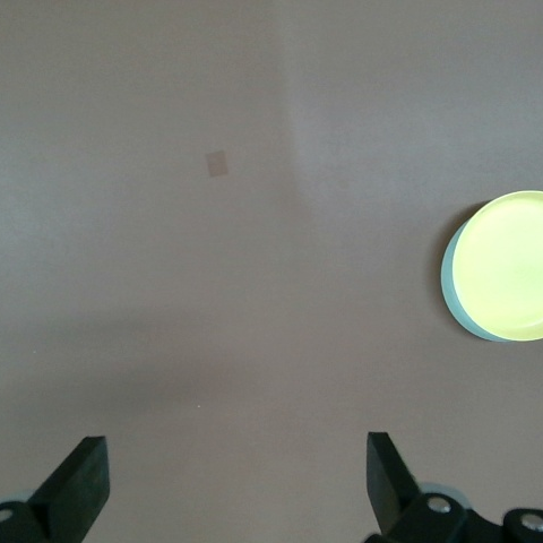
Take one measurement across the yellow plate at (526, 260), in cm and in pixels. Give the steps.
Physical size ≈ 18.7 cm
Edge pixels: (527, 191), (527, 339)
Apparent size = 339 − 191 = 148 px
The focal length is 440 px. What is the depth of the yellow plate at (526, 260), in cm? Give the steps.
Distance from the camera = focal length × physical size ÷ apparent size = 440 × 18.7 ÷ 148 = 55.6 cm
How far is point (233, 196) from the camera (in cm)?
55.9
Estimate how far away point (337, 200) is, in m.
0.56
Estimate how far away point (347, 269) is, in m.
0.57
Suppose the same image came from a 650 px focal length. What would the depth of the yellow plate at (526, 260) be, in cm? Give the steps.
Distance from the camera = focal length × physical size ÷ apparent size = 650 × 18.7 ÷ 148 = 82.1 cm
